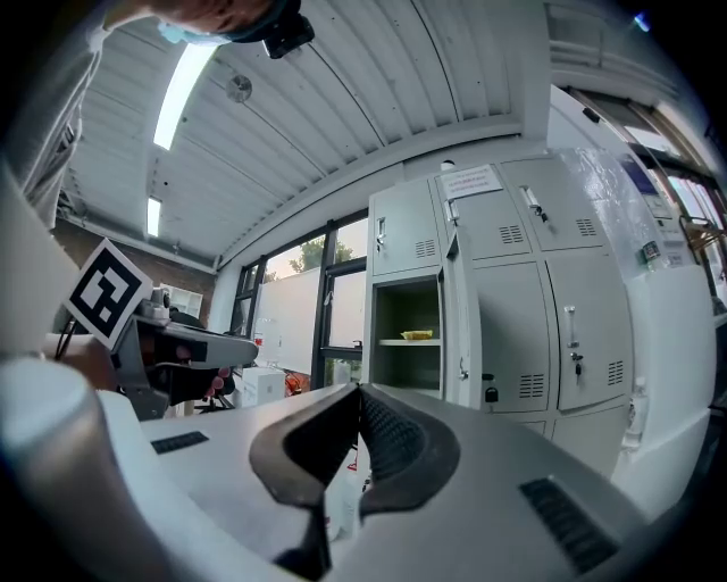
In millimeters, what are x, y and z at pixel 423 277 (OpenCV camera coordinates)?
(202, -58, 561)

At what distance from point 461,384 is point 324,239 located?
2.129 m

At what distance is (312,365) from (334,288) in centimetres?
80.3

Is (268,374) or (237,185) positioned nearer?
(268,374)

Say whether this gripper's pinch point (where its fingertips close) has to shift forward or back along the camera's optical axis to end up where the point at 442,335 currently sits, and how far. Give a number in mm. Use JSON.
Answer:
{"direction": "forward", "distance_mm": 362}

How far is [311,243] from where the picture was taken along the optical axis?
222.1 centimetres

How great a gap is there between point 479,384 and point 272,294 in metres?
2.727

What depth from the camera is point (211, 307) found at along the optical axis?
327.6cm

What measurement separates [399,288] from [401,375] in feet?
1.709

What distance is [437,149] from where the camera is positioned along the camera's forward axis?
1.204 metres

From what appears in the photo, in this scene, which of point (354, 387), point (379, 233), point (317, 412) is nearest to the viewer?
point (317, 412)

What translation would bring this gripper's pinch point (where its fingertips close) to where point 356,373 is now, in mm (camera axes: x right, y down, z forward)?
(-61, 666, 1381)

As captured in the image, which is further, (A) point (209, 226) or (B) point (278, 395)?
(A) point (209, 226)

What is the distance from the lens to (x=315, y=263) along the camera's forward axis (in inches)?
81.21

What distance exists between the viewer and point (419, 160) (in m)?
1.303

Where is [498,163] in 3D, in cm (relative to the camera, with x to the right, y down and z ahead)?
(54.4, -53.4, 48.3)

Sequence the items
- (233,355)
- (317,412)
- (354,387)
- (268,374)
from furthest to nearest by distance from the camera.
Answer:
1. (268,374)
2. (233,355)
3. (354,387)
4. (317,412)

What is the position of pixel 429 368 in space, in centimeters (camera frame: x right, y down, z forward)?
(34.7, 38.7, 82.3)

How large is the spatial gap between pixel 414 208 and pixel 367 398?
0.713 m

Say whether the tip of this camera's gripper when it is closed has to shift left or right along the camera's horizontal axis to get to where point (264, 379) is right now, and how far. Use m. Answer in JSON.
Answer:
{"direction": "left", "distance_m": 0.789}

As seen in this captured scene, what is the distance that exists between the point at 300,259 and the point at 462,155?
86.35 inches

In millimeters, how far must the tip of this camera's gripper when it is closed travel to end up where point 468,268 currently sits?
268

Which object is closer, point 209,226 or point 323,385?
point 323,385

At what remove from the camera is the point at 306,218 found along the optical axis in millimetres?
2017

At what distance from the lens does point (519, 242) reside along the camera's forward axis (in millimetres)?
407

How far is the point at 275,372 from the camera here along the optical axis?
1.321 meters

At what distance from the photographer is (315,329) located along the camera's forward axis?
1647 millimetres
